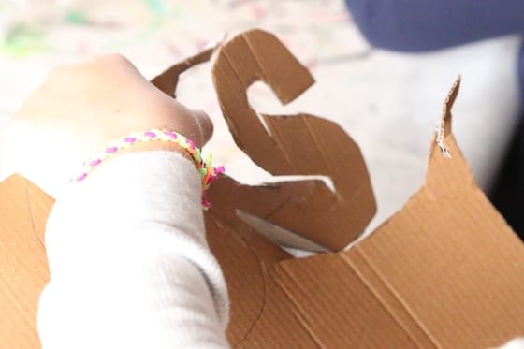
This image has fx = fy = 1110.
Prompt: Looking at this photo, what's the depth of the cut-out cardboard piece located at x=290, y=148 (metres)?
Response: 0.52

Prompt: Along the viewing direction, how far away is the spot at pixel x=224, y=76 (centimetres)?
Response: 50

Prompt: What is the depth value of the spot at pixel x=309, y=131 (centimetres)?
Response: 53

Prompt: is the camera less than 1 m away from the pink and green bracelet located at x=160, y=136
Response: Yep.

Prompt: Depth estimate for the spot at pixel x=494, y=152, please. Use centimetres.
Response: 67

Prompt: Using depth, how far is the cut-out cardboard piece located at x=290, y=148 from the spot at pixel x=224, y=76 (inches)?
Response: 2

